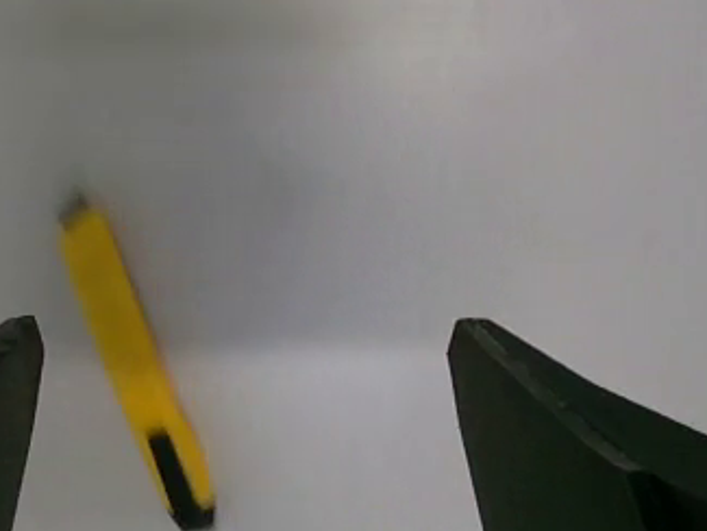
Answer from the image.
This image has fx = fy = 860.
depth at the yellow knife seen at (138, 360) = 22.3 centimeters
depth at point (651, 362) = 25.1 centimeters
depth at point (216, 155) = 20.9 centimeters
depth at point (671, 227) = 23.5 centimeters
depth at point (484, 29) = 20.7 centimeters
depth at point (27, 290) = 21.5 centimeters
